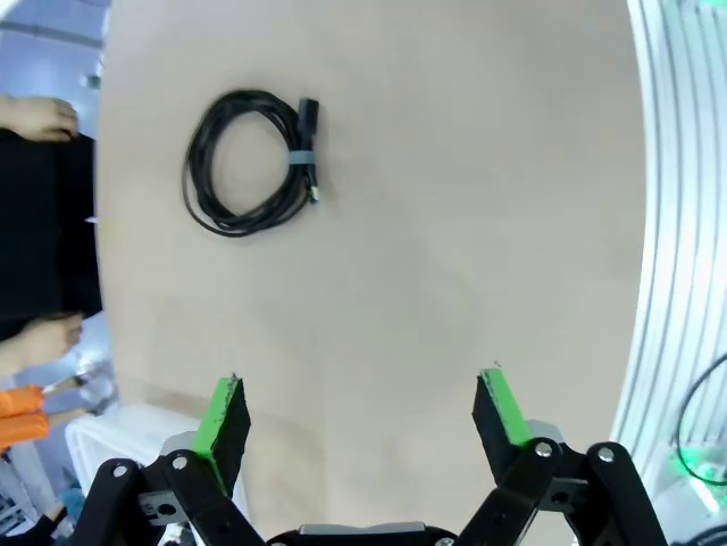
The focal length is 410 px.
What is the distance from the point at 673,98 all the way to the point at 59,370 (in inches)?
113.03

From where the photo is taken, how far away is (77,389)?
1958 millimetres

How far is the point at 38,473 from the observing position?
2368 mm

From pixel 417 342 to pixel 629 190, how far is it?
221 millimetres

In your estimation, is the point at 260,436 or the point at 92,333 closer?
the point at 260,436

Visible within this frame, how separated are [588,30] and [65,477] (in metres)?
3.619

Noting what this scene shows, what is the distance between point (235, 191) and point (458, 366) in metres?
0.261

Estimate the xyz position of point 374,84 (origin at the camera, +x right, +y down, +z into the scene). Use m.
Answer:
(0.010, -0.163, 0.320)

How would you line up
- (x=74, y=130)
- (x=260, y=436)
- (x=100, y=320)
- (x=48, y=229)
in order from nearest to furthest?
(x=260, y=436) → (x=48, y=229) → (x=74, y=130) → (x=100, y=320)

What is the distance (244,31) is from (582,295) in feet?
1.292

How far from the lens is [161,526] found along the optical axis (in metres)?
0.093

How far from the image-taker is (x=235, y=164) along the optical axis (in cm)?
37.1

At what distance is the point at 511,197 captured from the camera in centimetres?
30.5

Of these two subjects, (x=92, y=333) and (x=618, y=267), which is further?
(x=92, y=333)

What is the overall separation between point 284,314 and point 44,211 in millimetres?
502

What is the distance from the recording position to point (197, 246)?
40.1 centimetres

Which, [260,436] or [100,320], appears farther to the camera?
[100,320]

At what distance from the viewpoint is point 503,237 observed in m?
0.312

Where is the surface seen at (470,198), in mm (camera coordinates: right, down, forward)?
(86, -64, 315)

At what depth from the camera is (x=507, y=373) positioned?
1.087ft

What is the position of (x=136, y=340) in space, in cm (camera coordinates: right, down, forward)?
(-28.1, 7.6, 45.6)

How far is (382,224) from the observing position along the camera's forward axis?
1.115 ft

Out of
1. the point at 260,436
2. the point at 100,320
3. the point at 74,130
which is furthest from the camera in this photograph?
the point at 100,320
